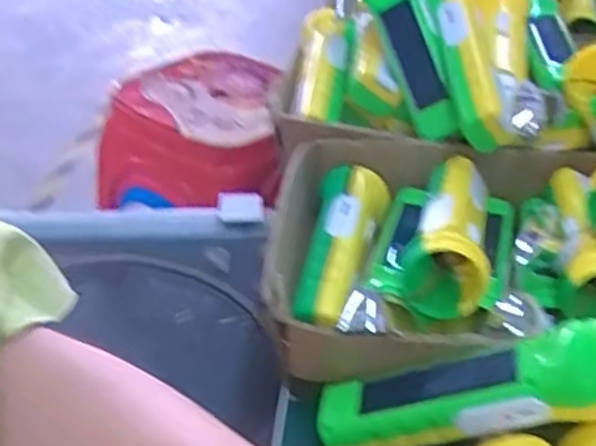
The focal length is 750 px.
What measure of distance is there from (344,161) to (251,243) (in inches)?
7.02

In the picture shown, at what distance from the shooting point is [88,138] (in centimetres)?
238.6

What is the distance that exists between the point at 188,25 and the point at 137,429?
271.5 cm

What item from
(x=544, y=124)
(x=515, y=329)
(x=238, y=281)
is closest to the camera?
(x=515, y=329)

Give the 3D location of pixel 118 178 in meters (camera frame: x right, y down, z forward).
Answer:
(-0.295, -0.072, 1.298)

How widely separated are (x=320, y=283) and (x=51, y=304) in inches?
7.05

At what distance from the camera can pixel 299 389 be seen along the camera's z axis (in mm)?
458

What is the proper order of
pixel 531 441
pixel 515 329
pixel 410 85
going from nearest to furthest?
pixel 531 441 < pixel 515 329 < pixel 410 85

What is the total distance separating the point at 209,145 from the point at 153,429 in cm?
91.7

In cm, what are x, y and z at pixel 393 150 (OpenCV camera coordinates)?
(7.4, -5.6, 58.8)

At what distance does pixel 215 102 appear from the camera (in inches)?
50.47

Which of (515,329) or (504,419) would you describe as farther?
(515,329)

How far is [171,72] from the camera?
1.324m

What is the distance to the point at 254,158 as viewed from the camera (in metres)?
1.148

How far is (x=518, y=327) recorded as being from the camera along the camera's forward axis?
44.5cm

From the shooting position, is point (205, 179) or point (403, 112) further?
point (205, 179)

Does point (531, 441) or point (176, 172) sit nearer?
point (531, 441)

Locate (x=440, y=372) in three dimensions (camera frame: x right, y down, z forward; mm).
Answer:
(80, 84, 417)

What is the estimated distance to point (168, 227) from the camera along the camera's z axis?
0.738 m

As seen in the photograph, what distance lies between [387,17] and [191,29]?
2273 millimetres

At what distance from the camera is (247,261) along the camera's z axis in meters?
0.735

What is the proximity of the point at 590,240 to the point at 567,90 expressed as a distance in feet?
0.485

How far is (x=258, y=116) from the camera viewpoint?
1256 millimetres
